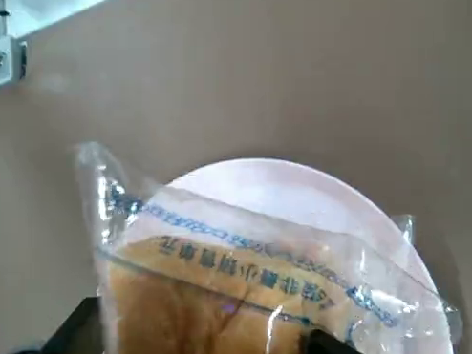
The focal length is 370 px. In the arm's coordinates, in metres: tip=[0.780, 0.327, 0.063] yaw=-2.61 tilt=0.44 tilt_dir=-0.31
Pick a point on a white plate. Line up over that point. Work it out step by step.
White plate: pixel (311, 189)
Spot straight below the gripper: (214, 298)
Offset right in the picture ≈ 0.038 m
Offset up in the picture ≈ 0.051 m
Picture right, in the arm's axes = (cos(yaw), sin(yaw)) = (cos(-2.61), sin(-2.61)) = (-0.862, -0.507)
Picture up, in the arm's axes = (-sin(yaw), cos(yaw)) = (0.507, -0.862)
Move = offset right * picture right + offset up * picture up = 0.038 * (-0.862, -0.507) + 0.051 * (0.507, -0.862) = (-0.007, -0.063) m
Goal = tip + move = (0.780, 0.327) + (-0.007, -0.063) = (0.773, 0.264) m
Length of the move = sqrt((-0.007)^2 + (-0.063)^2) = 0.063 m
Lined up already (within 0.02 m)? 0.063 >= 0.02, so no
